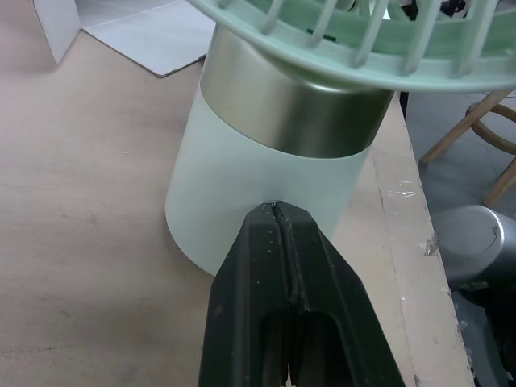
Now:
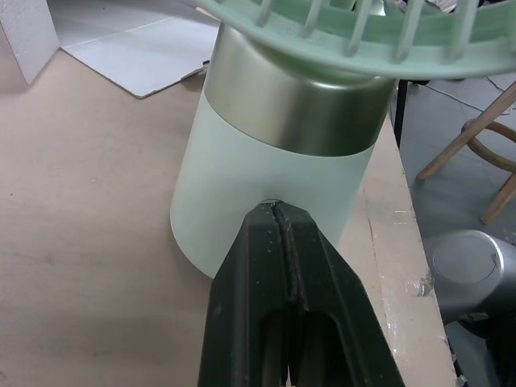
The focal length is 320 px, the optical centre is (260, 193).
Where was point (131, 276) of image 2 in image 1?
[167, 234]
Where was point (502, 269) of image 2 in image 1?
[503, 241]
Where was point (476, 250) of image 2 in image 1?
[478, 224]
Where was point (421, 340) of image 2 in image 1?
[427, 293]
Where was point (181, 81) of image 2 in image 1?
[198, 61]
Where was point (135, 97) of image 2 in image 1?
[156, 75]
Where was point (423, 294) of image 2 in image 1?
[429, 254]
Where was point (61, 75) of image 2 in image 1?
[85, 55]
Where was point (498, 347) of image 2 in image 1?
[497, 314]
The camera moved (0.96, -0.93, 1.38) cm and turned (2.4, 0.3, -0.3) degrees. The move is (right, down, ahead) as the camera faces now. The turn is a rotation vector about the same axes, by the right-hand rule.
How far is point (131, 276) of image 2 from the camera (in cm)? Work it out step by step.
Same point in image 1: (167, 234)
Lens distortion: small
With the camera's turn undone = (167, 234) rotated by (-2.4, -0.3, 0.3) degrees = (164, 247)
Shift in x = 164 − 131 = 33 px
Pixels from centre = 164 − 260 = -96 px
Depth = (focal length × move right − pixels from centre × move ahead) / shift = (320 × 0.96 − (-96) × 1.38) / 33 = (307.2 − (-132.48)) / 33 = 439.68 / 33 = 13.3 cm
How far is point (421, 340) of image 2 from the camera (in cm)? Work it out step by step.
Same point in image 1: (427, 293)
Lens distortion: small
With the camera's turn undone = (427, 293) rotated by (-2.4, -0.3, 0.3) degrees = (427, 309)
Shift in y = 309 − 340 = -31 px
Pixels from centre = 309 − 193 = 116 px
Depth = (focal length × move down − pixels from centre × move ahead) / shift = (320 × (-0.93) − 116 × 1.38) / (-31) = (-297.6 − 160.08) / (-31) = -457.68 / (-31) = 14.8 cm
